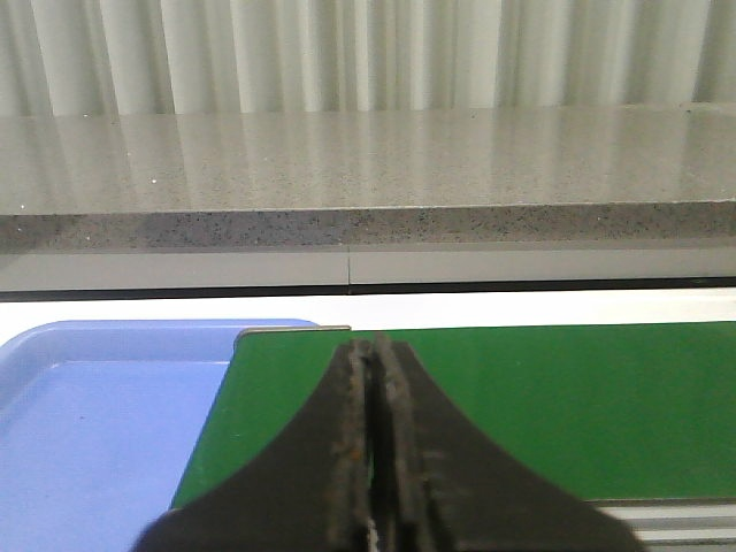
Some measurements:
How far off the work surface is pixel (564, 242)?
46mm
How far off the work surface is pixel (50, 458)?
0mm
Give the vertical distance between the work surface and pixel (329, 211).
88mm
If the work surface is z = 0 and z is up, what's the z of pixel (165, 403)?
0mm
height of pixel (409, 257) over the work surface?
34mm
